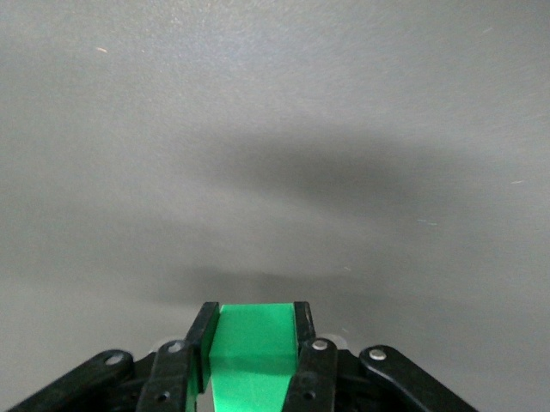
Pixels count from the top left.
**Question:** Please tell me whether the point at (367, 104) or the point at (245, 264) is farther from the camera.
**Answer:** the point at (245, 264)

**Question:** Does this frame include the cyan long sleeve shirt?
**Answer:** no

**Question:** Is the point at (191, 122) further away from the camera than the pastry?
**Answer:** I can't tell, because I don't see any pastry.

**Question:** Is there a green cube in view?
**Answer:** yes

